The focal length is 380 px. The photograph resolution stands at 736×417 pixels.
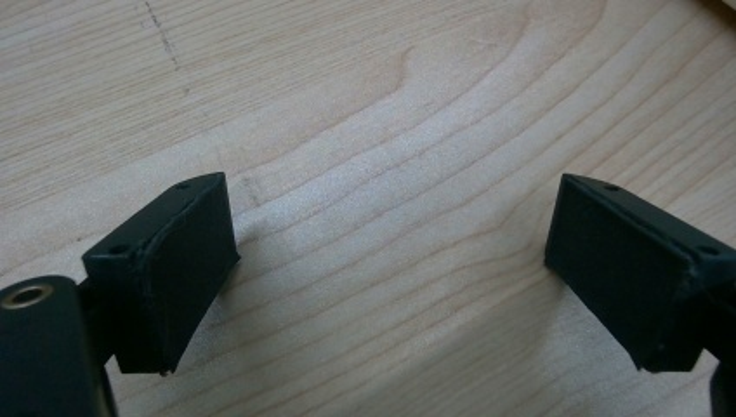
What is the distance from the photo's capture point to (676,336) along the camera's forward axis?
0.06 metres

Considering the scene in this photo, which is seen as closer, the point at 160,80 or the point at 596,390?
the point at 596,390

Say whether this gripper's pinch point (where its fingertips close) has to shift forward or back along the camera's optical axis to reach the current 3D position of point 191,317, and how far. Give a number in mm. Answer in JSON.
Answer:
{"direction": "back", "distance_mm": 34}

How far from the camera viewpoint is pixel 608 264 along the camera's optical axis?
0.248ft

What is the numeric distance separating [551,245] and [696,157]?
0.206 ft

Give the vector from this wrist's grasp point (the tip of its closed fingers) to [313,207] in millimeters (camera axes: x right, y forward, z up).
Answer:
(-21, 1, -4)

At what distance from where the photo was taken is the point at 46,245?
0.337 ft

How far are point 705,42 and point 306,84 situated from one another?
0.477ft

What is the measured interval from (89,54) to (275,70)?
0.206 ft

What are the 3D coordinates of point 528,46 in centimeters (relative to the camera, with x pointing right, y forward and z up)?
(5.7, 13.4, 5.8)

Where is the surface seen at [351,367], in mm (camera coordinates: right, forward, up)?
(-4, 94, -39)

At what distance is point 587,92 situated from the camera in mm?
127

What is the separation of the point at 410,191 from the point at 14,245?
0.11 metres

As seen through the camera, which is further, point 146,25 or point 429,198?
point 146,25

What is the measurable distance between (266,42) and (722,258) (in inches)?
5.30

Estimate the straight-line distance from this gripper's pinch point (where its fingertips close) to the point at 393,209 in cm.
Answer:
0.6

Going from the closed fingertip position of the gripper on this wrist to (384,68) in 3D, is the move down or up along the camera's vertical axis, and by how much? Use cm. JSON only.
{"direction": "up", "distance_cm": 4.3}

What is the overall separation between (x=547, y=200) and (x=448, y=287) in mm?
41

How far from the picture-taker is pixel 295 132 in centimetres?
11.8

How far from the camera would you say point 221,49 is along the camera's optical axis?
5.12 inches

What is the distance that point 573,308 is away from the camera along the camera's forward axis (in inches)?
3.95

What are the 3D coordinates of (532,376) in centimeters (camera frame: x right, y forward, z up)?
(4.1, 9.4, -4.2)

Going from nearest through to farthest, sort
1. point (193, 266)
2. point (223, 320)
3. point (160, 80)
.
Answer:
point (193, 266) < point (223, 320) < point (160, 80)

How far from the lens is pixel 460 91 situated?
0.13 m

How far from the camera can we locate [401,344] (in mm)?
96

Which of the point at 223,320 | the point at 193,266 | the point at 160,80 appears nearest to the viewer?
the point at 193,266

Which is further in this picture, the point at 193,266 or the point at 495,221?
the point at 495,221
